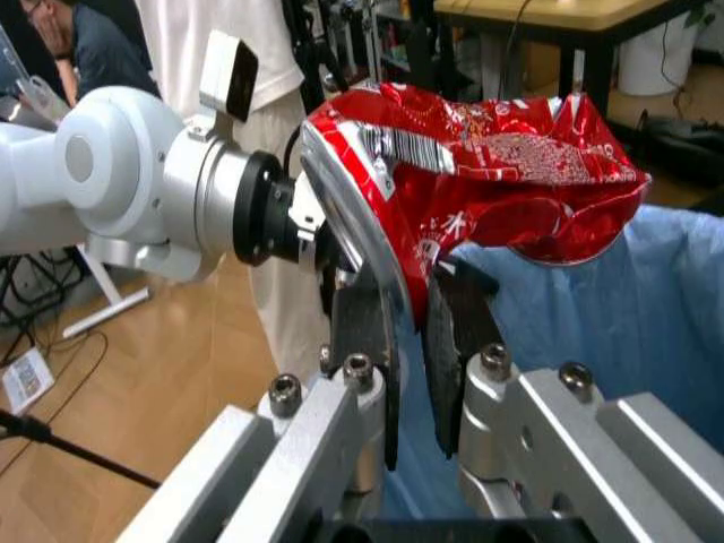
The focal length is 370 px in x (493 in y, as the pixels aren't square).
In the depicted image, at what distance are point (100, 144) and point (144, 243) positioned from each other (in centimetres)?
6.0

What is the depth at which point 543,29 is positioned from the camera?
1.106 meters

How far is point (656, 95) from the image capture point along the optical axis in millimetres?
2120

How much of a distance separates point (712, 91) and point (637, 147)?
79.2cm

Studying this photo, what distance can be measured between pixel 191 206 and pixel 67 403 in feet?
6.516

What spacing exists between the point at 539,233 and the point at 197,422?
1517 millimetres

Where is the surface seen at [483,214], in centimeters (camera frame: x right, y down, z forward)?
(4.8, -1.8, 13.9)

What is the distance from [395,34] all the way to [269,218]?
280.9cm

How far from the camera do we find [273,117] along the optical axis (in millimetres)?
718

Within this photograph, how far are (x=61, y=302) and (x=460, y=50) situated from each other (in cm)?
271.7

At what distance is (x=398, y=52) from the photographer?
2713mm

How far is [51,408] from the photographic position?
1.720m

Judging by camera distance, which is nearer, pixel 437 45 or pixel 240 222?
pixel 240 222

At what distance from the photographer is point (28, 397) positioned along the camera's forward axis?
1.817 m

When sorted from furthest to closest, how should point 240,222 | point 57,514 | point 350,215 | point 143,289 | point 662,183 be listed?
point 143,289, point 662,183, point 57,514, point 240,222, point 350,215

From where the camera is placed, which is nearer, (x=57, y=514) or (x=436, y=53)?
(x=57, y=514)

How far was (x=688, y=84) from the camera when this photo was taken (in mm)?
2072

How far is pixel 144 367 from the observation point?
1.737 meters

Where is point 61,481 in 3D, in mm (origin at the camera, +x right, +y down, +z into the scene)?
(-1140, 587, 1404)

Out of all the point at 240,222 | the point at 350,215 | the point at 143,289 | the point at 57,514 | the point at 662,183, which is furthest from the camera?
the point at 143,289

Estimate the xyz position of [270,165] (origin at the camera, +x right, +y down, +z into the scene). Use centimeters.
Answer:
(-6.5, -6.3, 27.4)

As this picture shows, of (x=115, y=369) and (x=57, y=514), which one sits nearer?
(x=57, y=514)

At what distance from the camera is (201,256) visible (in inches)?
11.17
